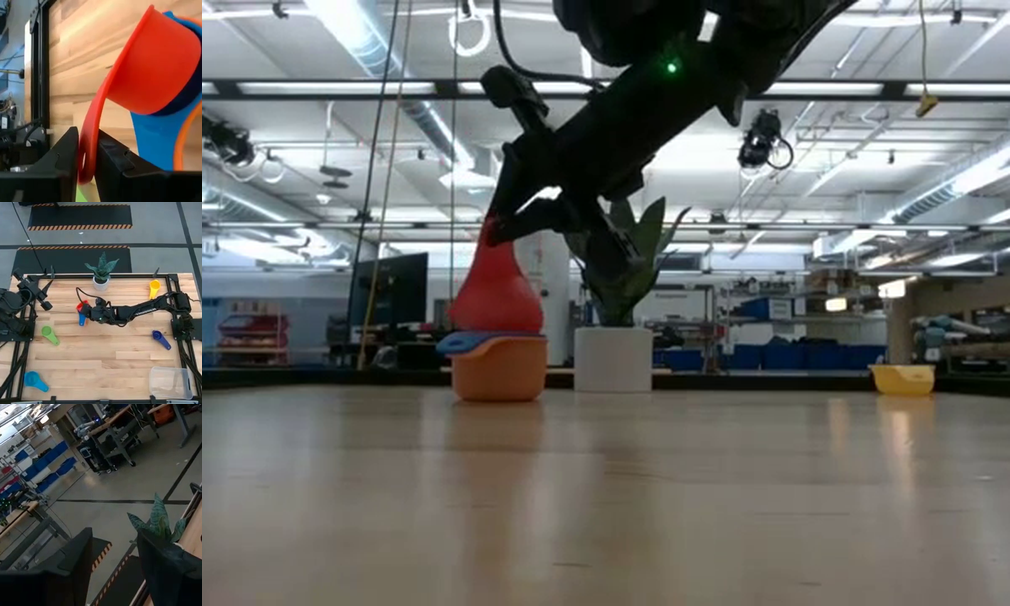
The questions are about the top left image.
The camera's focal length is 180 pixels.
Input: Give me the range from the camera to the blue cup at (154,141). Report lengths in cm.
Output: About 15.5 cm
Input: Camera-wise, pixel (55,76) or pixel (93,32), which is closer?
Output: Pixel (93,32)
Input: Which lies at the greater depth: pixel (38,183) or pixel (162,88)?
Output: Pixel (162,88)
